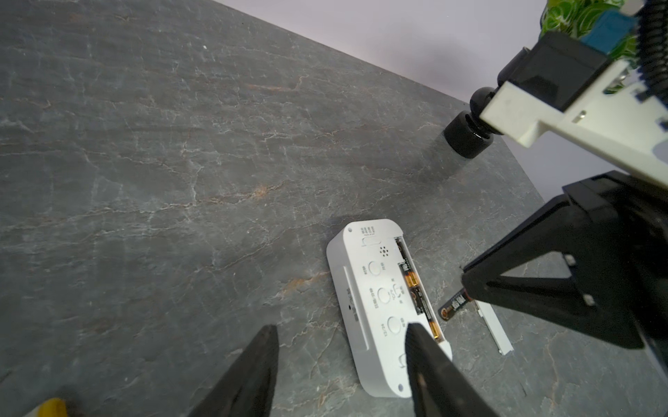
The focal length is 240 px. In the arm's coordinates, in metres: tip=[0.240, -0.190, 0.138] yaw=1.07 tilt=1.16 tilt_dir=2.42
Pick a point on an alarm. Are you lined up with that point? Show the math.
Alarm: pixel (376, 310)
Spot straight below the gripper: (268, 364)
Gap right in the picture: about 0.072 m
Gap up in the picture: about 0.035 m
Picture right, in the arm's axes = (cos(yaw), sin(yaw)) = (cos(1.07), sin(1.07)) = (0.480, 0.877)
Picture up, in the arm's axes = (-sin(yaw), cos(yaw)) = (-0.877, 0.480)
Move = gap right * picture right + gap up * picture up = 0.072 * (0.480, 0.877) + 0.035 * (-0.877, 0.480) = (0.004, 0.080) m
Goal = tip + move = (0.240, -0.190) + (0.004, 0.080) = (0.244, -0.110) m
Length of the move = sqrt(0.004^2 + 0.080^2) = 0.080 m
Lined up (within 0.02 m)? 0.080 >= 0.02, so no
